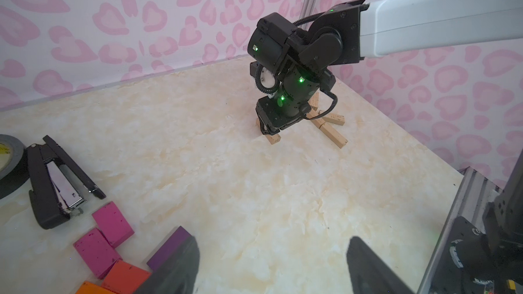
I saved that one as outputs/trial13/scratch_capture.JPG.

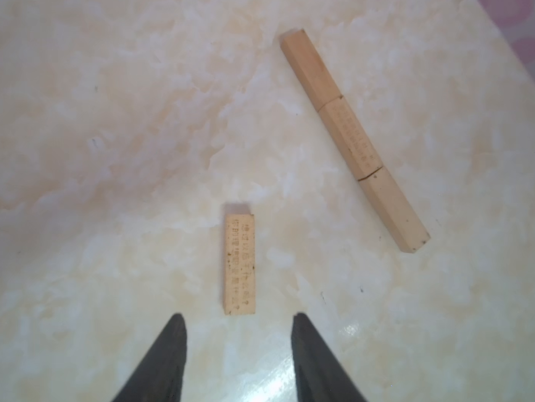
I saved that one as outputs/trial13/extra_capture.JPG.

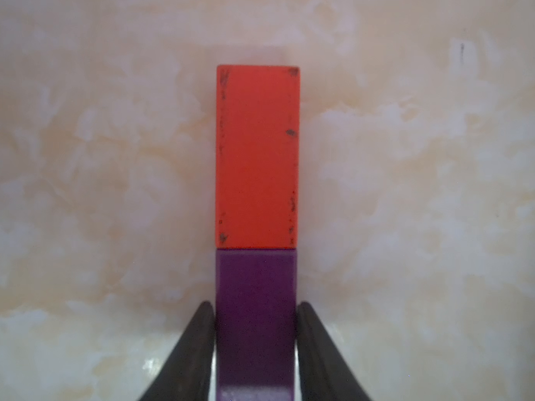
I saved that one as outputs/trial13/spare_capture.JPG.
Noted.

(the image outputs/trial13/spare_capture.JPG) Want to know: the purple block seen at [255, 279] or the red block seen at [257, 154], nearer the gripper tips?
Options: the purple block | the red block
the purple block
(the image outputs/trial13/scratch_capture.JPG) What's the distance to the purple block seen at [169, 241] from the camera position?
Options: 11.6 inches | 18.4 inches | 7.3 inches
11.6 inches
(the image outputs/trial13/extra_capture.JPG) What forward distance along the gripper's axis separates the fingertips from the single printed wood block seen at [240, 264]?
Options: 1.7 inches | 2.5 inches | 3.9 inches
3.9 inches
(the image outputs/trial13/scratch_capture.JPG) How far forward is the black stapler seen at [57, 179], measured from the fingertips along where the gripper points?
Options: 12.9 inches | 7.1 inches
7.1 inches
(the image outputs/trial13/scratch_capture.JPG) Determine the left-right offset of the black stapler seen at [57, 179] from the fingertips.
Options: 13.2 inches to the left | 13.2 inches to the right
13.2 inches to the left
